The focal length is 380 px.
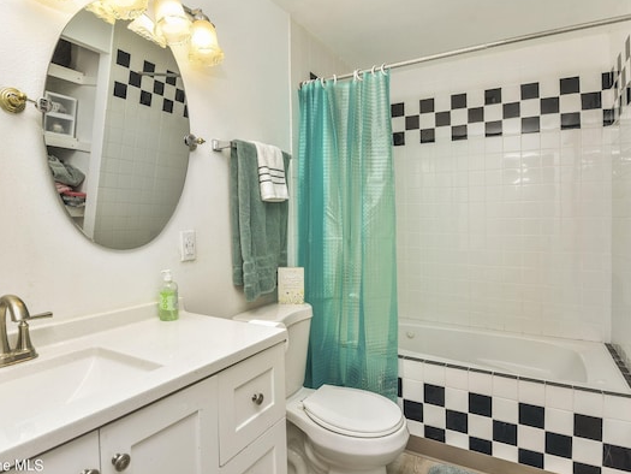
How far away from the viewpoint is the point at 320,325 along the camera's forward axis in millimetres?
1976

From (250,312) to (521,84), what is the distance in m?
2.18

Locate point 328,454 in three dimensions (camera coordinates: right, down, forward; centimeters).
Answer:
(5, 82, 146)

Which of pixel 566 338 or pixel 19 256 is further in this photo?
pixel 566 338

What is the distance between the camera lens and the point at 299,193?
79.6 inches

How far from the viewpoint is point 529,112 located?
7.95 ft

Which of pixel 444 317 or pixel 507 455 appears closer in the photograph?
pixel 507 455

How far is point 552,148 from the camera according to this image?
2376 millimetres

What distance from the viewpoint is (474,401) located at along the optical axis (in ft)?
5.83

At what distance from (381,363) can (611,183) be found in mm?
1707

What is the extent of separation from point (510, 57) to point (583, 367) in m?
1.88

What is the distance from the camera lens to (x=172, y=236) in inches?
54.9

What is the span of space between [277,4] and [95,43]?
3.68ft

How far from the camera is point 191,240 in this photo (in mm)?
1457

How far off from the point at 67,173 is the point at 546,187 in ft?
8.27

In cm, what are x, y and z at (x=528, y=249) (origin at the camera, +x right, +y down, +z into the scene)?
(135, 8, 246)

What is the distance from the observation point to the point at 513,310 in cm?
251

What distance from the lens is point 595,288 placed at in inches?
91.2

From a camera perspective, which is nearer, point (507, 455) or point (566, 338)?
point (507, 455)

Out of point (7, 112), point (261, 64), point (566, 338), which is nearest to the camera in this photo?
point (7, 112)

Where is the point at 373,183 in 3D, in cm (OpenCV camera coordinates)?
(28, -26, 185)

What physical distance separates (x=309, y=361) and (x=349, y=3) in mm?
1849

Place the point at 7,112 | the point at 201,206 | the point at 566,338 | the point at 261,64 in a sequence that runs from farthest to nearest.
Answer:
the point at 566,338 > the point at 261,64 > the point at 201,206 > the point at 7,112
